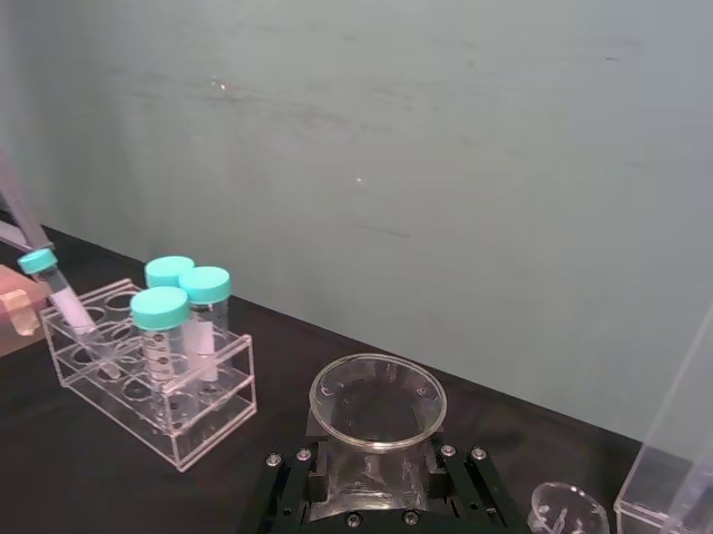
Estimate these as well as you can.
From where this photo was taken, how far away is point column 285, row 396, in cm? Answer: ~38.0 centimeters
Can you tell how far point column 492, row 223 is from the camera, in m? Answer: ~0.708 meters
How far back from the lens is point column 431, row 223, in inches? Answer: ~30.0 inches
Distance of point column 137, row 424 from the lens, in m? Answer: ~0.337 meters
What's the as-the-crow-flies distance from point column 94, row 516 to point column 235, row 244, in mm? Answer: ~790 millimeters
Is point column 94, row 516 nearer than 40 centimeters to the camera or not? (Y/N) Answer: Y
